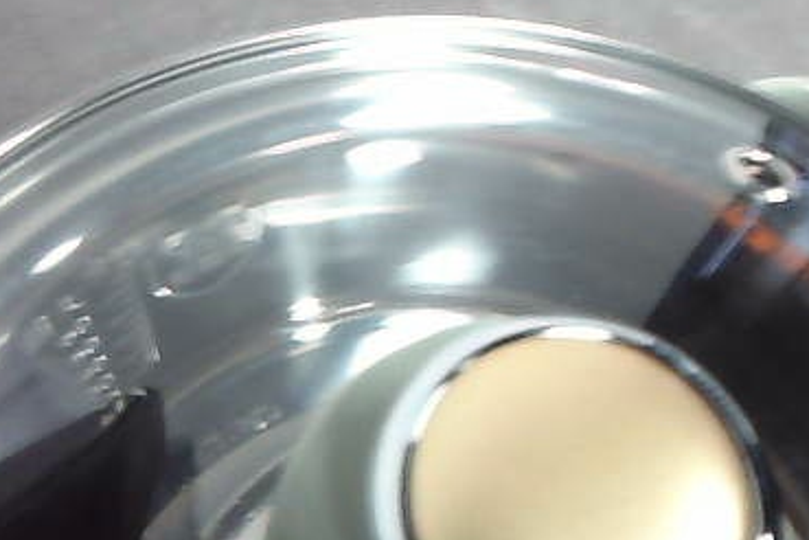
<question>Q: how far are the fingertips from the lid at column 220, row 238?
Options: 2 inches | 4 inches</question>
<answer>4 inches</answer>
